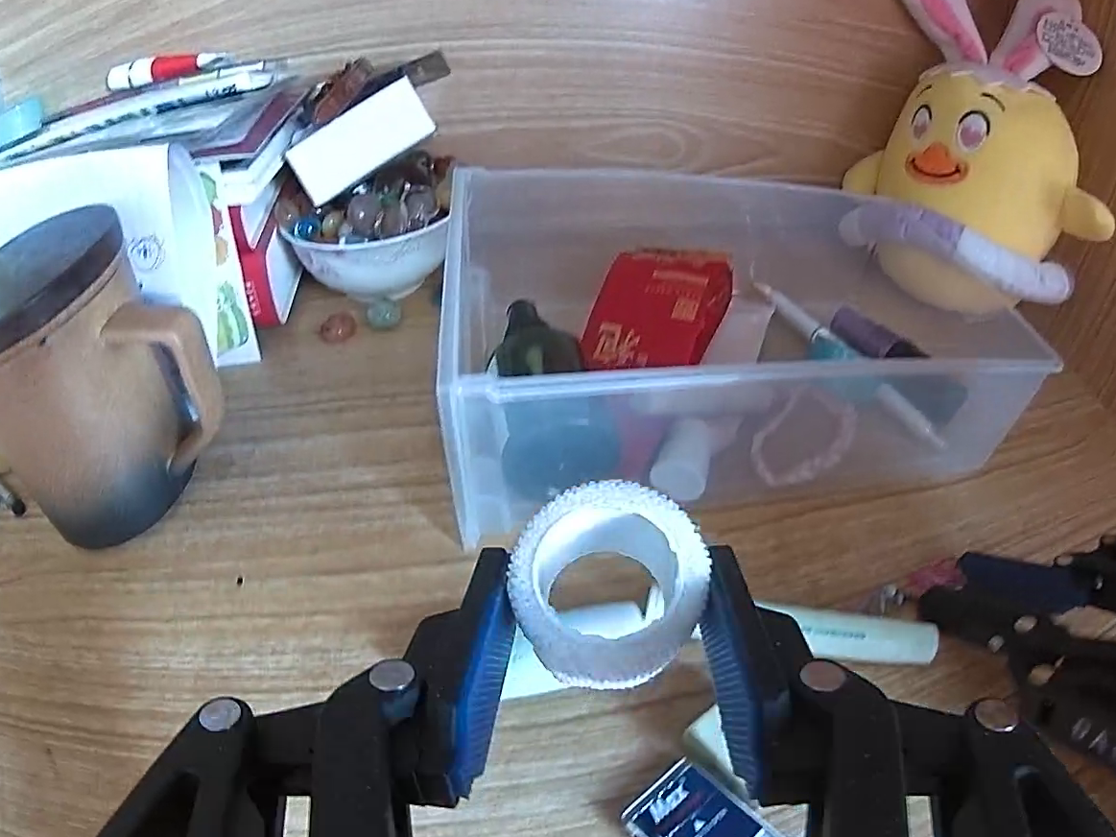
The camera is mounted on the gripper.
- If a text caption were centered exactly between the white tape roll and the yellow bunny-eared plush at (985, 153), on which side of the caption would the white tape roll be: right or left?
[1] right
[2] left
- [2]
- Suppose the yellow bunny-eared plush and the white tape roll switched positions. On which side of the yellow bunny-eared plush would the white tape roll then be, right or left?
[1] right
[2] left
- [1]
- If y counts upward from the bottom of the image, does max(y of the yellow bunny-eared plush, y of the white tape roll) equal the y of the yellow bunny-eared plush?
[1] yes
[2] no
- [1]
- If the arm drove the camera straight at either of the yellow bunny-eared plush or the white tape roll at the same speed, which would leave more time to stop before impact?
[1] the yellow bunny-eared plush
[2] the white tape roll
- [1]
